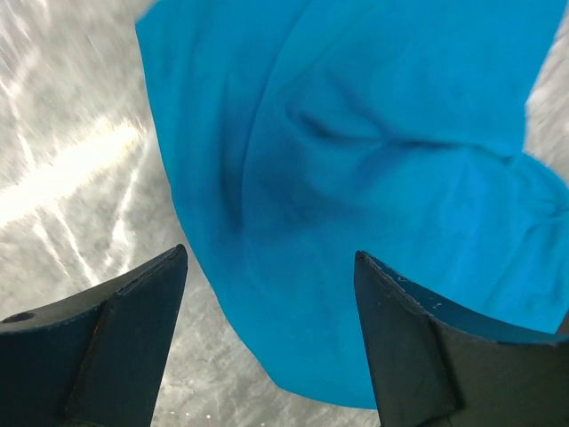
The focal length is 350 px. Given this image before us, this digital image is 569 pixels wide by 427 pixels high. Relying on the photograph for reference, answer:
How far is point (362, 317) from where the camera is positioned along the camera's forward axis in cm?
13.6

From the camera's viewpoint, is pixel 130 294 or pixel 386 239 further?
pixel 386 239

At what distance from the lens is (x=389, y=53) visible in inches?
9.06

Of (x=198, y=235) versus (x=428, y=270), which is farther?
(x=428, y=270)

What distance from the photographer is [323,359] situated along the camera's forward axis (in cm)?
25.1

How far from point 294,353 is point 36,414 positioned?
0.657ft

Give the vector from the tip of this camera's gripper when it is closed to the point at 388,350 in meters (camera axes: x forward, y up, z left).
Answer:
(-0.048, -0.022, -0.037)

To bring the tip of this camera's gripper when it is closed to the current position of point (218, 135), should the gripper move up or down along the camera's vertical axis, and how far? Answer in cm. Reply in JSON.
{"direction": "up", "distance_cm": 6.3}

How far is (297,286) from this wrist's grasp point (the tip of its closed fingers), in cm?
9.0

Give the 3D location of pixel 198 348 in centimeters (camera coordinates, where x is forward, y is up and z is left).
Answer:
(24.1, -9.2, 5.9)

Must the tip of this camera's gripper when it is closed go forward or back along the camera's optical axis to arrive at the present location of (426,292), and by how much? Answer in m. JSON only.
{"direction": "back", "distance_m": 0.051}

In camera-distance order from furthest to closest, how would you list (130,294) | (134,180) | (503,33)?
1. (503,33)
2. (134,180)
3. (130,294)

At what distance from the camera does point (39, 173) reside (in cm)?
19.4

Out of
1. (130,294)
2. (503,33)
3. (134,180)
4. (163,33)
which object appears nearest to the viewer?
(130,294)

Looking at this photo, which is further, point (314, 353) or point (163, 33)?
point (314, 353)

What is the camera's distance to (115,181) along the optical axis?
0.674 feet

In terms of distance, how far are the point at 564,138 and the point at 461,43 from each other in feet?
0.449

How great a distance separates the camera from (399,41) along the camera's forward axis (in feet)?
0.761

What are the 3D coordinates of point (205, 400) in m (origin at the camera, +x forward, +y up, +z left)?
(0.251, -0.134, 0.056)

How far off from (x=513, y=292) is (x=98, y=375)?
32.8 cm

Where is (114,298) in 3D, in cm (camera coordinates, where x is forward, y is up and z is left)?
(9.0, -2.1, 4.4)

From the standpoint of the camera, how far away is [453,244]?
255 mm

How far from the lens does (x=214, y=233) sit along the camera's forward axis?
0.217 metres

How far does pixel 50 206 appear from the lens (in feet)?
0.652

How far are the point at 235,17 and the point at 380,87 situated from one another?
0.099 meters

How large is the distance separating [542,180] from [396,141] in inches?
6.42

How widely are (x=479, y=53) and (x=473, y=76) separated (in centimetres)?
1.7
